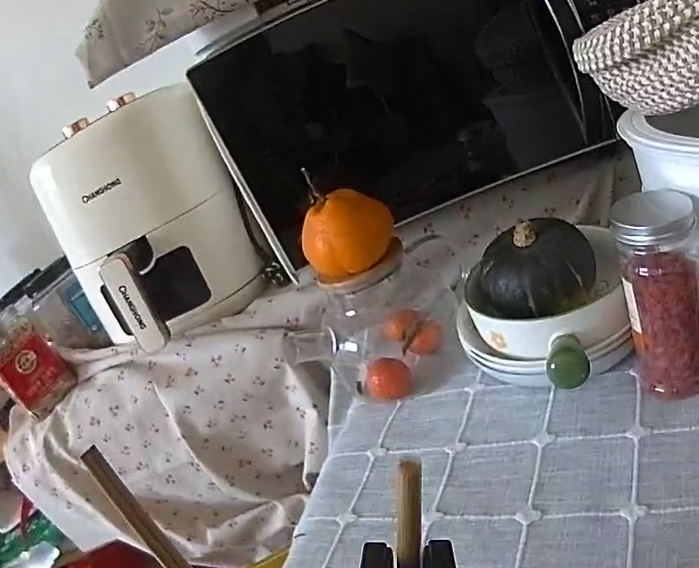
Prompt: From this vantage point, how far off is the point at (257,351) in cm?
Response: I'd say 61.2cm.

Prompt: How distant is the point at (257,351) from the point at (539,236) in cm?
Response: Close to 32.7cm.

Prompt: What depth does the camera see the point at (539,236) at in cm?
Response: About 44.2cm from the camera.

Prompt: The point at (276,404): more than 39cm from the lens or not?
Response: yes

Prompt: In this picture, how far from the camera is the point at (592,170) in cm?
Response: The depth is 56.7cm.

Prompt: What's the spatial distance between the point at (7,69) and the point at (592,170) in cm?
Response: About 88.3cm apart.

Prompt: Is the point at (473,56) nearer to the camera than the point at (648,170), or the other way round?
Response: It looks like the point at (648,170) is nearer.

Prompt: In the actual world, the point at (648,170) is how far from the point at (276,404) in cm?
Response: I get 46.1cm.

